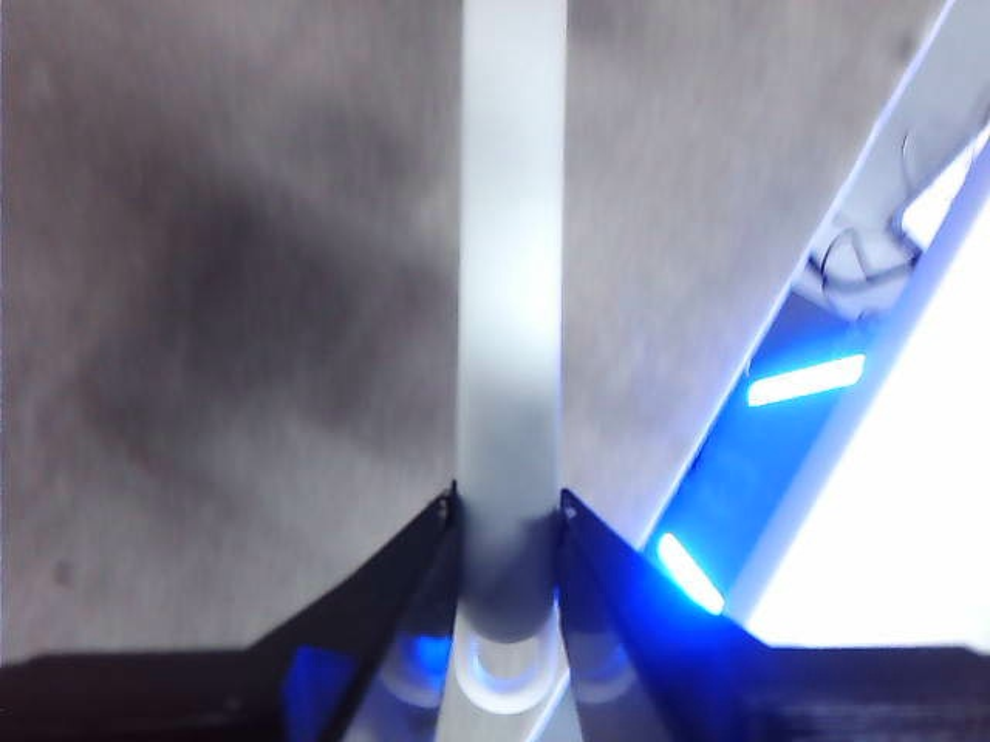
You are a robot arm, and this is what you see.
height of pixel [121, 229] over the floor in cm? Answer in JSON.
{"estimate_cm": 0}
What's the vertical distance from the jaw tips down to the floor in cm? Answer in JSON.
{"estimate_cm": 9}
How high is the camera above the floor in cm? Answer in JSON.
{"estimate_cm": 22}
